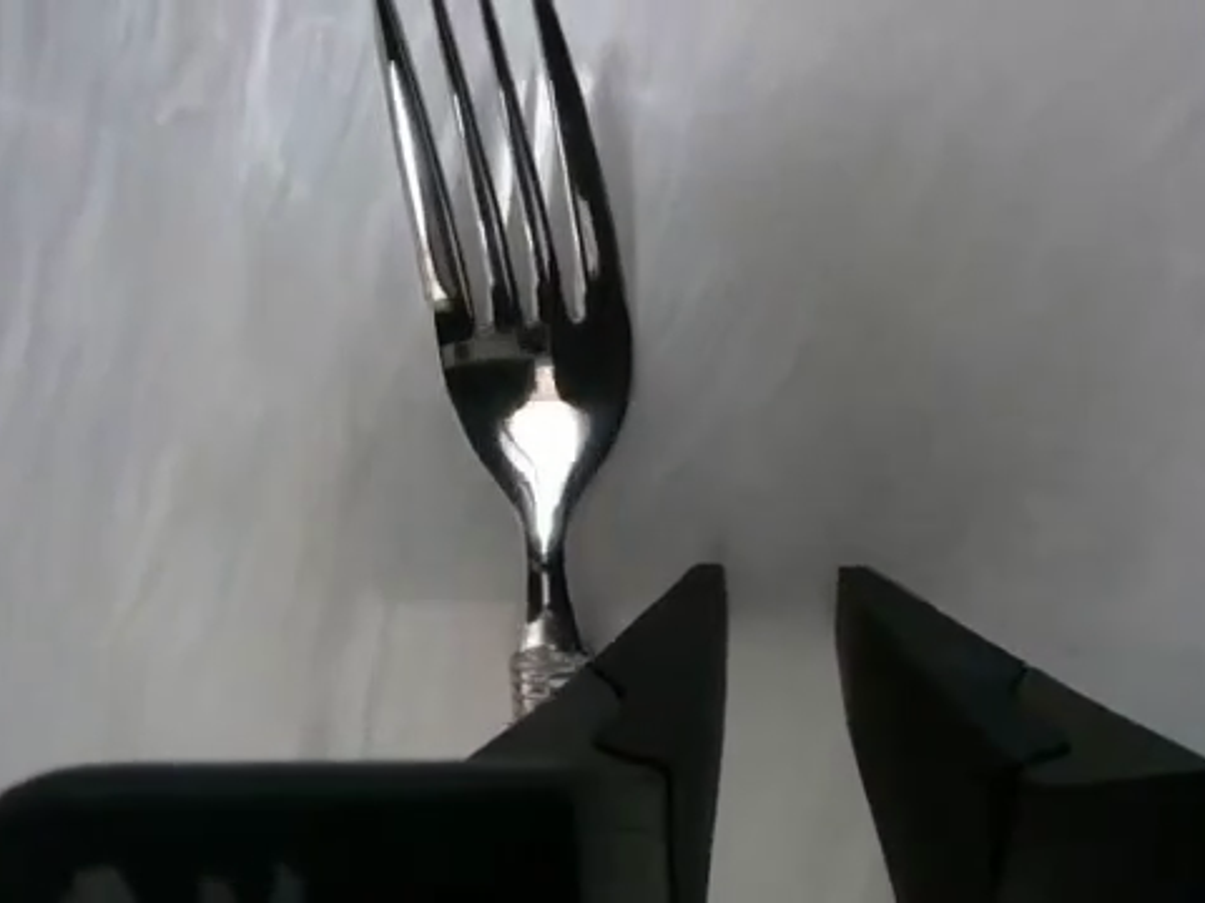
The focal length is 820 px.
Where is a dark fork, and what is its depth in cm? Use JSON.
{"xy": [535, 362], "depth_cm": 11.0}
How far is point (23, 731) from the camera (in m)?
0.127
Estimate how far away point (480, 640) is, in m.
0.123
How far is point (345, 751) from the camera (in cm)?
12.7
